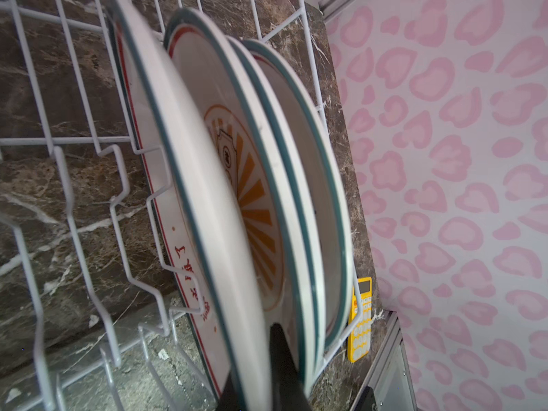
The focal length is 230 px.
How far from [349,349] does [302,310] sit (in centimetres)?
44.5

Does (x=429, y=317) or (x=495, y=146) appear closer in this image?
(x=495, y=146)

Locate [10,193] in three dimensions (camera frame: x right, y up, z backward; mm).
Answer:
(-178, 8, -144)

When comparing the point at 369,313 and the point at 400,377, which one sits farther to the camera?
the point at 400,377

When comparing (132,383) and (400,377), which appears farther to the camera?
(400,377)

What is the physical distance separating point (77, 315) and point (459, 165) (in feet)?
2.062

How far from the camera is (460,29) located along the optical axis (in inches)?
17.04

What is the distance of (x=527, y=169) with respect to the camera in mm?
431

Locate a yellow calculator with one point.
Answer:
(364,322)

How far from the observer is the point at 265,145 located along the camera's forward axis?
6.6 cm

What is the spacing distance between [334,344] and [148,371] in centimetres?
18.5

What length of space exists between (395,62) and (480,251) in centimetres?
40.7

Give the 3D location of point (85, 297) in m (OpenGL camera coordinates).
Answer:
(-0.146, -0.066, -0.168)

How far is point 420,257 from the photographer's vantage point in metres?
0.575

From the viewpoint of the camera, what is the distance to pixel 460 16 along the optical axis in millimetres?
429

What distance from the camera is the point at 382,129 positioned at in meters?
0.552

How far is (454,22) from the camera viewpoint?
434 millimetres

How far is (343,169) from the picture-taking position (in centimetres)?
49.4

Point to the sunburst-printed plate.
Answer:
(252,199)
